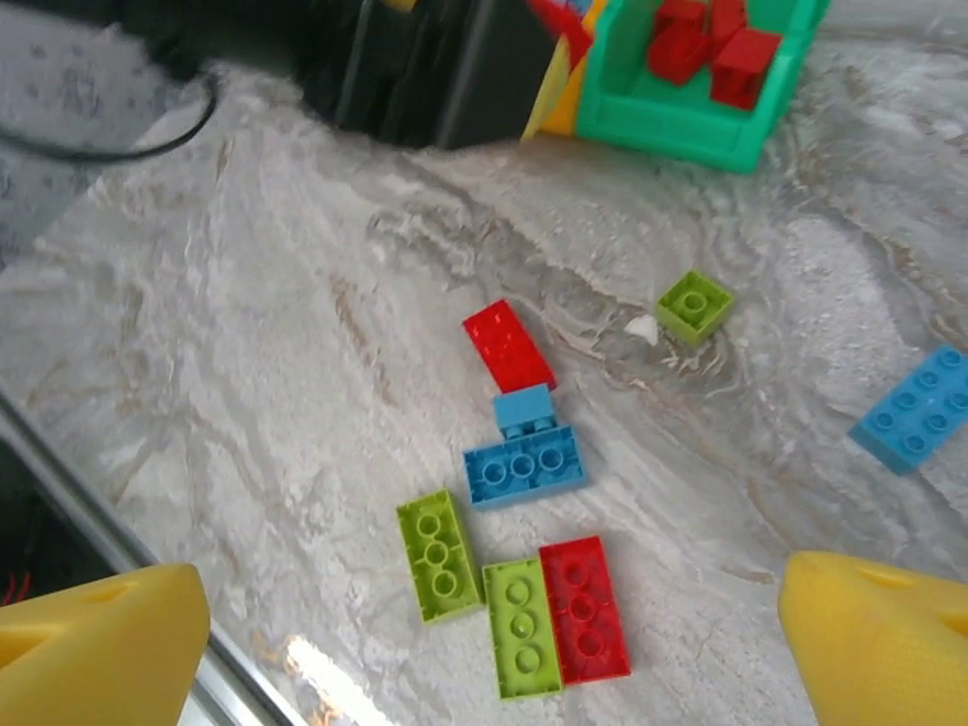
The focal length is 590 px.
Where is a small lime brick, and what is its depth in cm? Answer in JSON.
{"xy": [693, 309], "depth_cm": 34.8}
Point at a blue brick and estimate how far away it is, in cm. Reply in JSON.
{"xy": [525, 468], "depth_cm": 32.9}
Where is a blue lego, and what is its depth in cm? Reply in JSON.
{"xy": [926, 409], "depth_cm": 28.8}
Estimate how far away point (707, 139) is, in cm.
36.6
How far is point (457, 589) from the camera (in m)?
0.304
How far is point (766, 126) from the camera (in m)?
0.346
